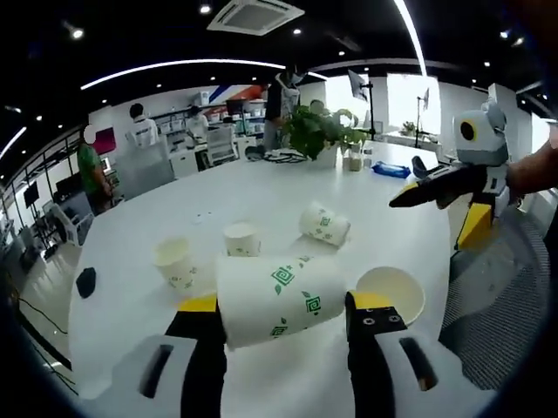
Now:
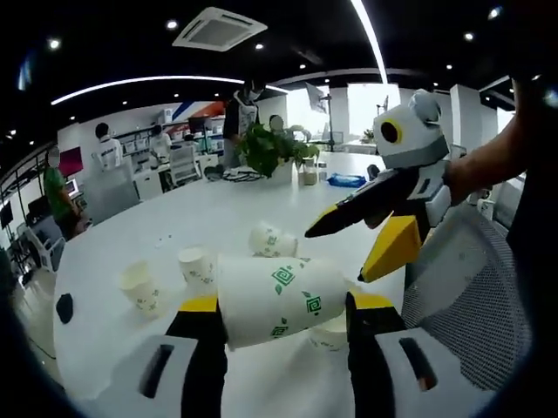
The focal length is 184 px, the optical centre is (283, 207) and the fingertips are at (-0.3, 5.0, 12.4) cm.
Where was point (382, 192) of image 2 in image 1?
[453, 179]
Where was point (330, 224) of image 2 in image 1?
[410, 198]
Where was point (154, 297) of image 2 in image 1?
[191, 275]
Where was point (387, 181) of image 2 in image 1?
[458, 171]
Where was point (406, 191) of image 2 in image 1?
[478, 184]
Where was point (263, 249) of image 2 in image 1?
[314, 230]
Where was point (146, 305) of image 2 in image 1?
[182, 283]
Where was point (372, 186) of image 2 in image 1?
[447, 173]
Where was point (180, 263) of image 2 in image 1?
[226, 239]
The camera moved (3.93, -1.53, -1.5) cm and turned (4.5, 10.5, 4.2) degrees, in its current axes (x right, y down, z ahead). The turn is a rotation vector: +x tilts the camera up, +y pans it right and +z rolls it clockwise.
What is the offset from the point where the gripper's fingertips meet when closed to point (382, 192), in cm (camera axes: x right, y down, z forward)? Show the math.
Match in image 1: (453, 179)
Lens distortion: too large to triangulate
Depth by eye ≈ 18.1 cm
Right of the camera ≈ 10.8 cm
Down from the camera ≈ -1.8 cm
Offset = (right, down, depth) - fingertips = (10.8, -1.8, 18.1) - (-0.3, 5.0, 12.4) = (11.1, -6.8, 5.7) cm
Between the fingers? no
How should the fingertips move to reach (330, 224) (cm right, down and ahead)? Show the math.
Match in image 1: (410, 198)
Lens distortion: too large to triangulate
Depth by eye ≈ 20.7 cm
Right of the camera = (x - centre x) * depth / focal length = (330 - 283) * 20.7 / 184 = 5.3 cm
Down from the camera = (y - centre y) * depth / focal length = (224 - 207) * 20.7 / 184 = 1.9 cm
Offset = (right, down, depth) - fingertips = (5.3, 1.9, 20.7) - (-0.3, 5.0, 12.4) = (5.6, -3.1, 8.3) cm
Between the fingers? no
